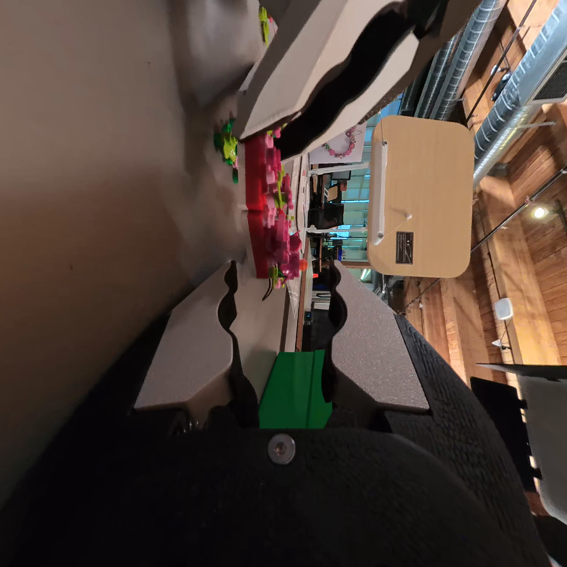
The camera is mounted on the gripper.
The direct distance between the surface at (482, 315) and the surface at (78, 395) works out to 5264 millimeters.
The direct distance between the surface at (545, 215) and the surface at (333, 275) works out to 4007 millimeters.
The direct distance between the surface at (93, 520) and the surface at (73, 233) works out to 62 millimeters.
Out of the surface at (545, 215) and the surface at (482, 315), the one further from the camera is the surface at (482, 315).
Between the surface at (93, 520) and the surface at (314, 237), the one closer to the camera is the surface at (93, 520).
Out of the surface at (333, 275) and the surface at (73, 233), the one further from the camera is the surface at (333, 275).
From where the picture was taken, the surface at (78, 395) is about 65 millimeters away.
